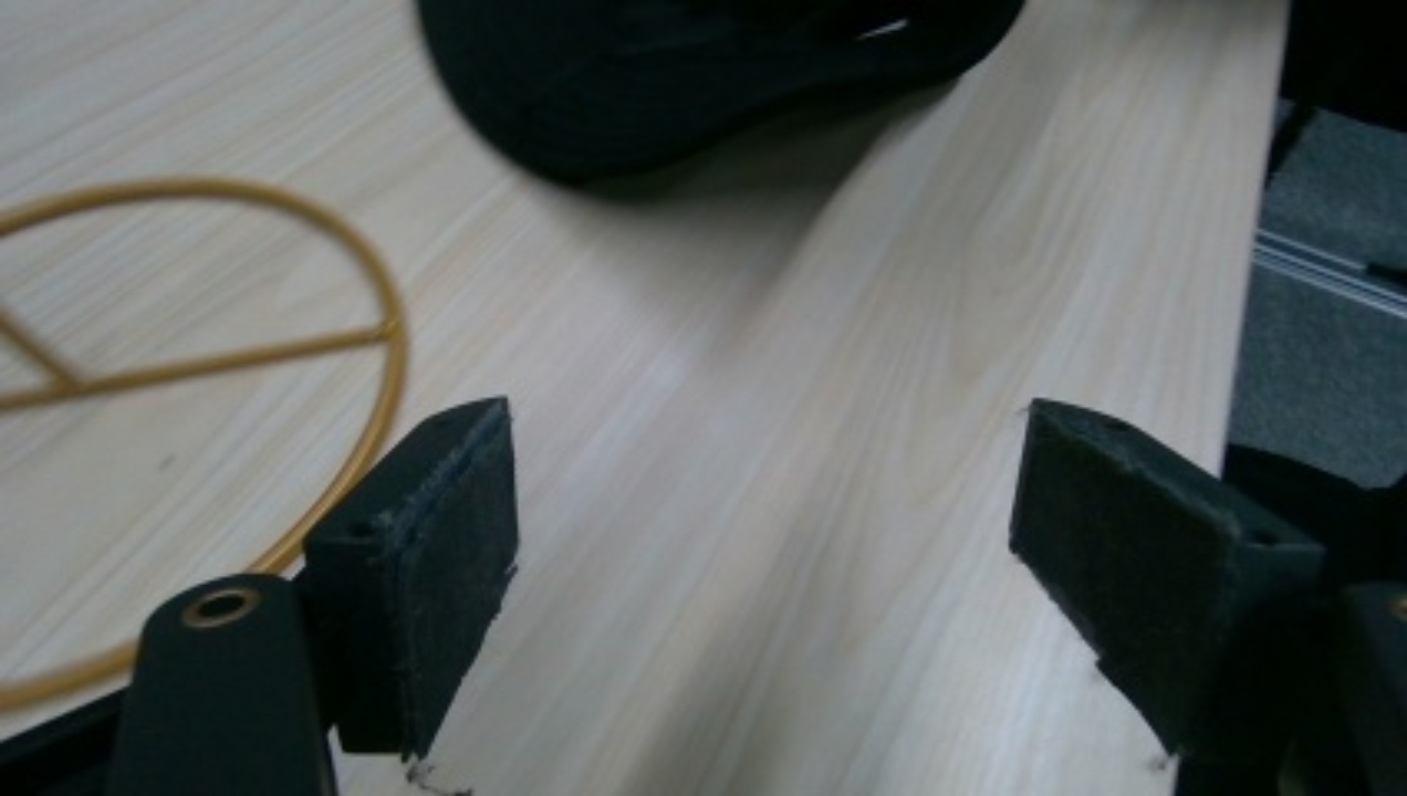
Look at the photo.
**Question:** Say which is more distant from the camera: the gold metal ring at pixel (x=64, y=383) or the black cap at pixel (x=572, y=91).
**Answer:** The black cap

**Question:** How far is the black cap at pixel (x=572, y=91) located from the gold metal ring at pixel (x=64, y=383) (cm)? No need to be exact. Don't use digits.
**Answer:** Seventeen centimetres

